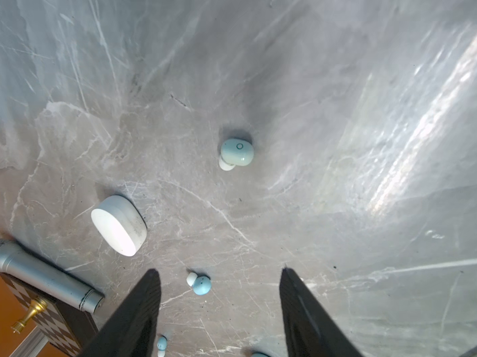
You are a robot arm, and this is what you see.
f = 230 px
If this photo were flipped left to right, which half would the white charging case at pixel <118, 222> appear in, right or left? right
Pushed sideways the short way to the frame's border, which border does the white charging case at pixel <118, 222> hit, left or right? left
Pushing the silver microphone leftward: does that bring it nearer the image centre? no
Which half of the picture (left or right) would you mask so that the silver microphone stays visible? right
